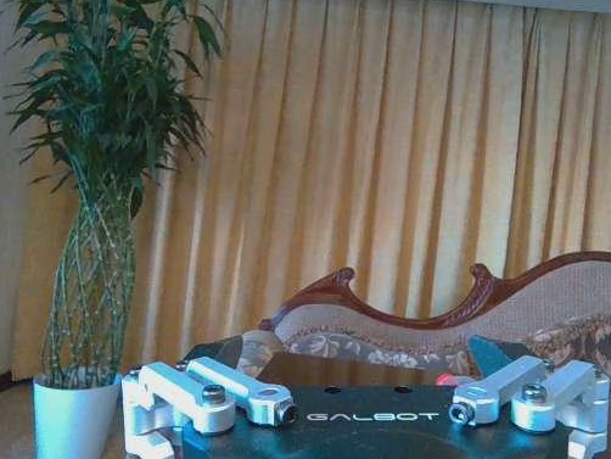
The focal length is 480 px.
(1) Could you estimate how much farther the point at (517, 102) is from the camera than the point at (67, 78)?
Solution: about 60 centimetres
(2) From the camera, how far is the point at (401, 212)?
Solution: about 254 centimetres
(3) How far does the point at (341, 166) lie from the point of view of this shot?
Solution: about 258 centimetres
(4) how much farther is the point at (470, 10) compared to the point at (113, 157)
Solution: about 56 centimetres
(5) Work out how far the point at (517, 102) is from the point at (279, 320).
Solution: about 167 centimetres
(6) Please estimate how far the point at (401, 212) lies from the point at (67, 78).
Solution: about 163 centimetres
